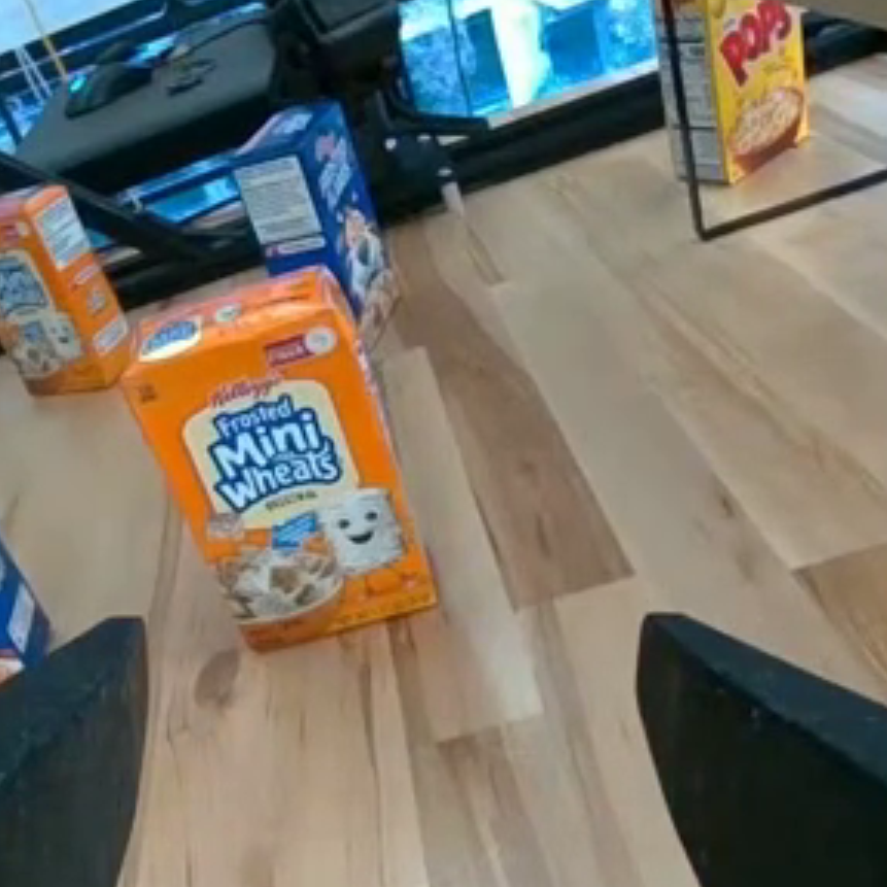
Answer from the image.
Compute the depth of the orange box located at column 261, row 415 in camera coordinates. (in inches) The photo places the orange box located at column 261, row 415 at a depth of 12.7 in.
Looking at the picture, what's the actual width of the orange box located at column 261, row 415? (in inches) The estimated width of the orange box located at column 261, row 415 is 3.0 in.
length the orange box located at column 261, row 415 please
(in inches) The longest visible dimension of the orange box located at column 261, row 415 is 4.9 in.
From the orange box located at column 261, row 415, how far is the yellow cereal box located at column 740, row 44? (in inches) The 3D distance between the orange box located at column 261, row 415 and the yellow cereal box located at column 740, row 44 comes to 15.7 in.
